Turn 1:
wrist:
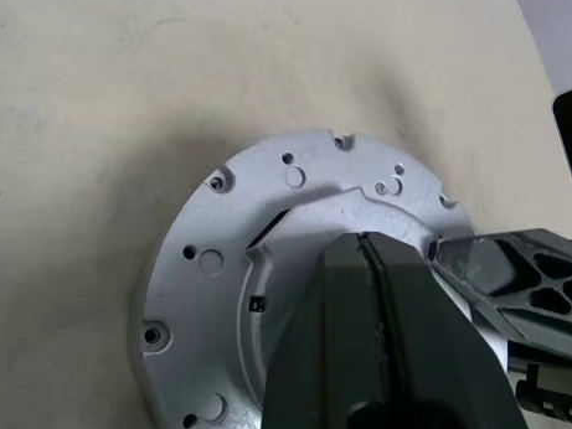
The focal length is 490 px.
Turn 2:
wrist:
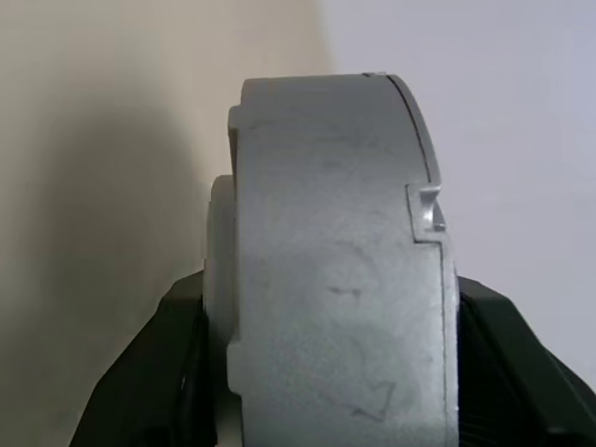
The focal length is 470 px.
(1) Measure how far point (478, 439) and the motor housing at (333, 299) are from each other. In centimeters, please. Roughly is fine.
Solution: 3
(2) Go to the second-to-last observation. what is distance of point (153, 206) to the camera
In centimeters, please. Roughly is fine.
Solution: 13
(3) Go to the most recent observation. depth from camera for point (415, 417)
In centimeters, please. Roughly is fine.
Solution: 6
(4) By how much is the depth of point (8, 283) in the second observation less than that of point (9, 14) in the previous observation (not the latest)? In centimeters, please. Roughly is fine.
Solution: 4
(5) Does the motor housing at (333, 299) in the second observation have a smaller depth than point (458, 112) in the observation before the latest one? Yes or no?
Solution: Yes
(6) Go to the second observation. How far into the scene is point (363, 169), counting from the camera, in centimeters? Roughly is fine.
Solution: 7
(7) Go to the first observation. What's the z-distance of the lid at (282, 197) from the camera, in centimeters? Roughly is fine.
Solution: 12
